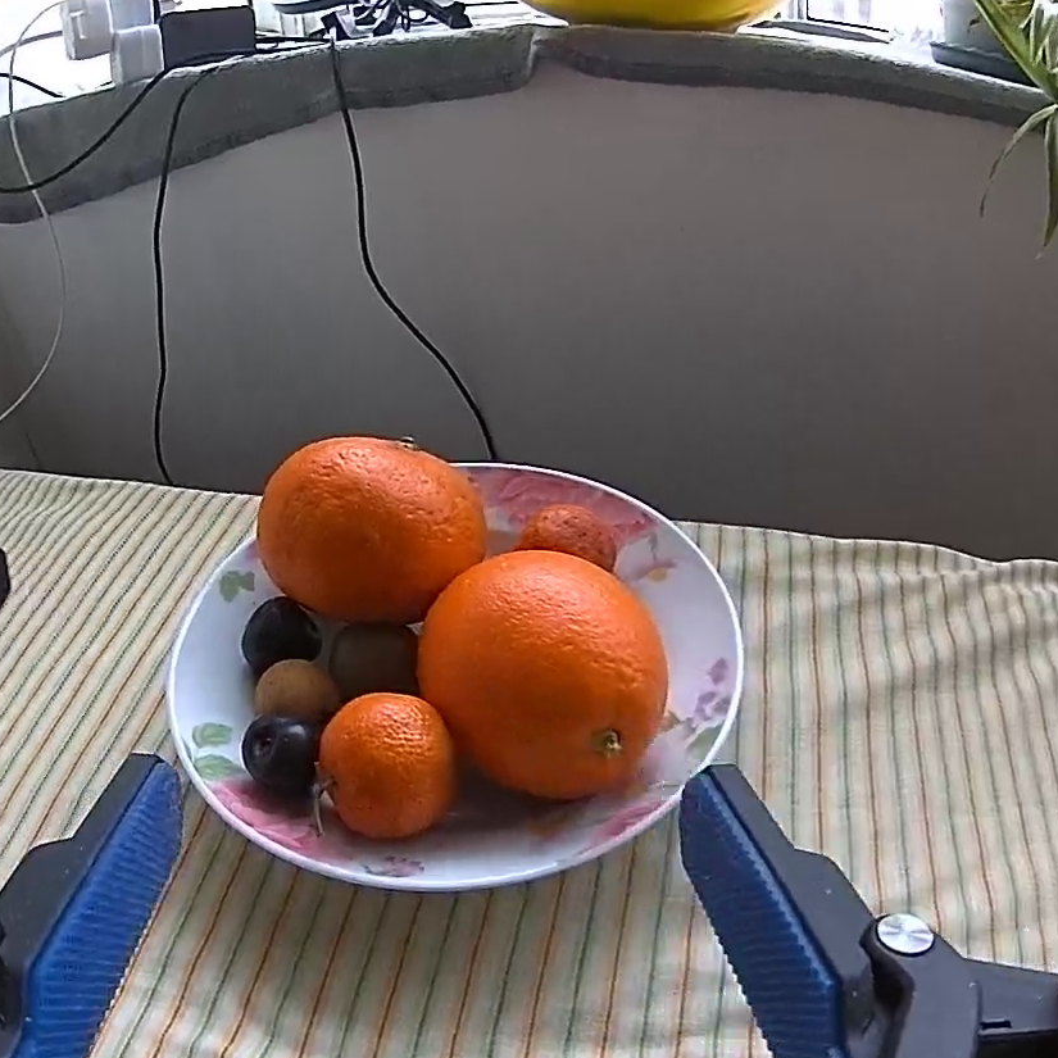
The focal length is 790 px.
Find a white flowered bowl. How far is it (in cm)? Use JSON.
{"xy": [499, 839], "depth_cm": 19.3}
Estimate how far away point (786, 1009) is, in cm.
7.0
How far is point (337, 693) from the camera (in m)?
0.234
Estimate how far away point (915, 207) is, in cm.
33.7
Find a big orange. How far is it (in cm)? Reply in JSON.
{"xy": [543, 659], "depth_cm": 18.3}
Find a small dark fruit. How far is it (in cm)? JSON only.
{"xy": [278, 630], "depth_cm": 24.6}
